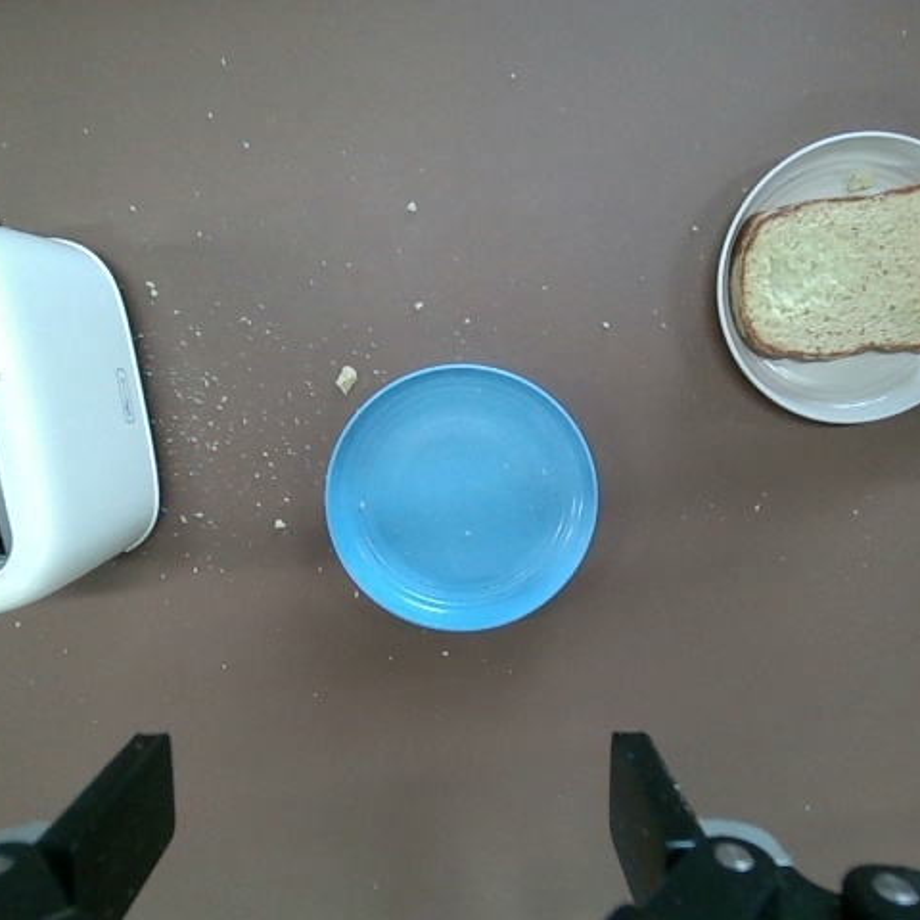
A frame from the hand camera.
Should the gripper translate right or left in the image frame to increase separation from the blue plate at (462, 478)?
Left.
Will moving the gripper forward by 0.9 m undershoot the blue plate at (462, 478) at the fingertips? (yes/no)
No.
